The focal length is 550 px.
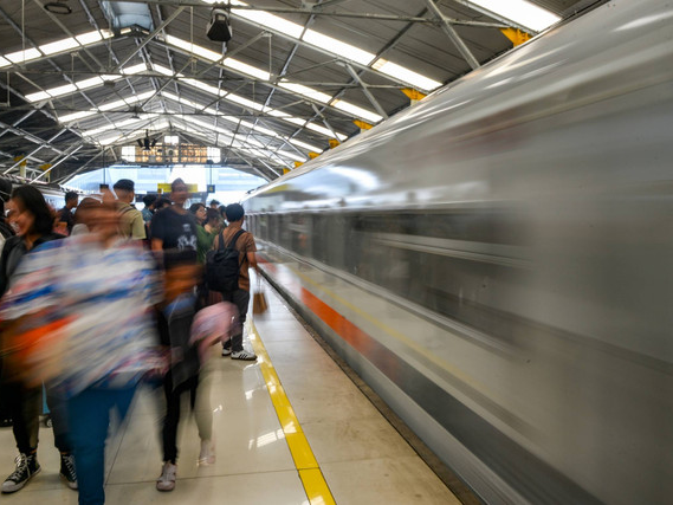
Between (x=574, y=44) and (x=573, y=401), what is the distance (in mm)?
1316

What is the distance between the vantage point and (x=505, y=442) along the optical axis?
226cm

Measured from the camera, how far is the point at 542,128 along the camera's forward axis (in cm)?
205

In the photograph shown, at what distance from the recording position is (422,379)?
3.23 meters

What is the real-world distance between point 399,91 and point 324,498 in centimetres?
1338

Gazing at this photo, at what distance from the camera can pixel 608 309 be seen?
167cm

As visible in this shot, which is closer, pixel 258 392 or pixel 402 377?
pixel 402 377

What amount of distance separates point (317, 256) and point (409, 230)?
3313 mm

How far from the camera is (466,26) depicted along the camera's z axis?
10.2 metres

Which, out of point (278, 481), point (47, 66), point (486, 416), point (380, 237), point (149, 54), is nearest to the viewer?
point (486, 416)

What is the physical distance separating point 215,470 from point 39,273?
1740 mm

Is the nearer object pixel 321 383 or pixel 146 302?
pixel 146 302

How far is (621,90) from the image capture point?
5.58ft

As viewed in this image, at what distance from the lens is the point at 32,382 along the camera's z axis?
7.58 ft

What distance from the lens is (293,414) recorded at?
4.34 metres

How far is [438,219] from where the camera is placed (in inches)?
118

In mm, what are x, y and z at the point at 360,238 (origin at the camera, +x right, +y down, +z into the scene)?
(200, -120, 4627)

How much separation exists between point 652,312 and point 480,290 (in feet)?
3.29

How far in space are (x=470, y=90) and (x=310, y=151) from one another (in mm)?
26188

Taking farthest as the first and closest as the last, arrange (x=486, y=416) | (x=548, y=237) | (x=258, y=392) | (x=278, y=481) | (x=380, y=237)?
(x=258, y=392) → (x=380, y=237) → (x=278, y=481) → (x=486, y=416) → (x=548, y=237)

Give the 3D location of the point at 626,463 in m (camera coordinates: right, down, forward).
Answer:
(0.85, 0.62, 1.61)

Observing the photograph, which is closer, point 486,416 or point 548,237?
point 548,237

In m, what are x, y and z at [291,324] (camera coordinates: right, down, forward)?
(-0.65, 1.04, 7.87)
